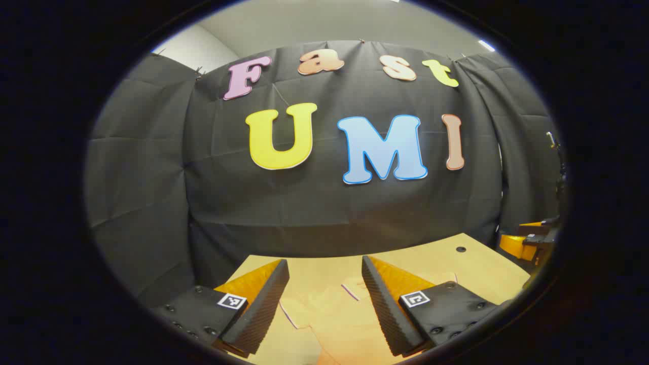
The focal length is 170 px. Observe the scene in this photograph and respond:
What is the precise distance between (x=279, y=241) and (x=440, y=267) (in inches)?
29.70

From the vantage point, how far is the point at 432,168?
0.707 m

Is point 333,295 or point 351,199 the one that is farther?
point 351,199

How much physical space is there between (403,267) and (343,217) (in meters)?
0.381

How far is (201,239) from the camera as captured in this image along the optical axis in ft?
2.402

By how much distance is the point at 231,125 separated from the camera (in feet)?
2.627

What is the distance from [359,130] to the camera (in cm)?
73.8

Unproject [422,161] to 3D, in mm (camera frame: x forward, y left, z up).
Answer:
(713, -503, 141)

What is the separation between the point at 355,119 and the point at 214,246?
1.116 m

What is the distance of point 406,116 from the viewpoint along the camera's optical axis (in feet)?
2.361

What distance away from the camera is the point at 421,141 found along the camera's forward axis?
0.721 m

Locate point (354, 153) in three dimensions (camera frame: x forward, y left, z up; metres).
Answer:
(0.732, -0.139, 0.169)

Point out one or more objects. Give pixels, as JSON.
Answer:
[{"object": "pale shirt", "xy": [339, 315]}]

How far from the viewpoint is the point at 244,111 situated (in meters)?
0.815

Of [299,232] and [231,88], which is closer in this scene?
[299,232]

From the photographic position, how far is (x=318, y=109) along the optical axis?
78.3 cm

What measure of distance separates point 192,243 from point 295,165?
875 millimetres

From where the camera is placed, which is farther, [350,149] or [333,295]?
[350,149]
